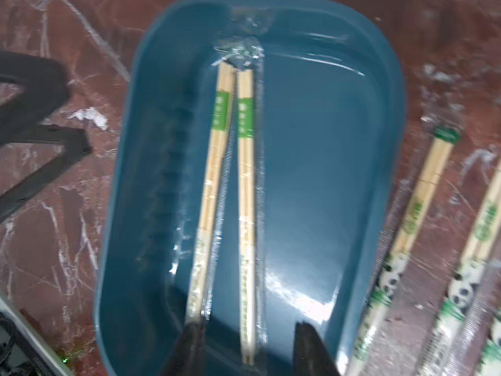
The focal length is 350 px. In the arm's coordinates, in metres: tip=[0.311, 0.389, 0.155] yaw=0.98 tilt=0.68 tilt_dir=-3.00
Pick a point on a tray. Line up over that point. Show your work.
Tray: at (333, 81)
Where the gripper would land: (354, 230)
Error right in the image: about -0.013 m
Error up in the image: about 0.090 m
Image right, in the arm's axes = (cos(yaw), sin(yaw)) = (cos(0.98), sin(0.98)) = (0.557, 0.830)
Image up, in the arm's axes = (-sin(yaw), cos(yaw)) = (-0.830, 0.557)
Move = error right * image right + error up * image up = -0.013 * (0.557, 0.830) + 0.090 * (-0.830, 0.557) = (-0.082, 0.039) m
Goal = tip + move = (0.311, 0.389) + (-0.082, 0.039) = (0.229, 0.428) m
Length of the move = sqrt((-0.082)^2 + 0.039^2) = 0.091 m
Already lined up (within 0.02 m)? 0.091 >= 0.02, so no
